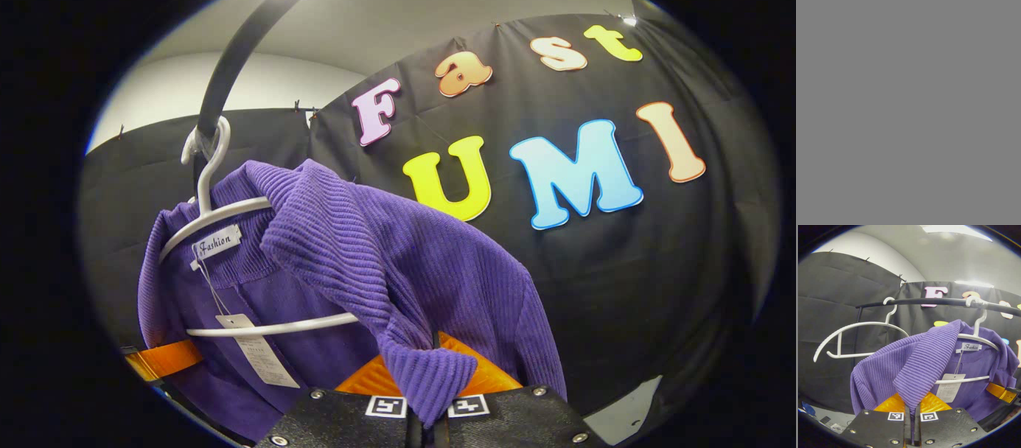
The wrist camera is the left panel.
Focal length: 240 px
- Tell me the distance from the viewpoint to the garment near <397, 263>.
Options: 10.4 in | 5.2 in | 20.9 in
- 5.2 in
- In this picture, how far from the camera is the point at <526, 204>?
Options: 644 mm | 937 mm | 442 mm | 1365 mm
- 644 mm
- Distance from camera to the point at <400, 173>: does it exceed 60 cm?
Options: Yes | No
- Yes
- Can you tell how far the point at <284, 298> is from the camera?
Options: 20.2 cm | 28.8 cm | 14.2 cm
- 14.2 cm
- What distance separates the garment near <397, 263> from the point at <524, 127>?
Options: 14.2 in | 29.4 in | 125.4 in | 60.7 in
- 29.4 in
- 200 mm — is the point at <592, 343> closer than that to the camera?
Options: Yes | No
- No
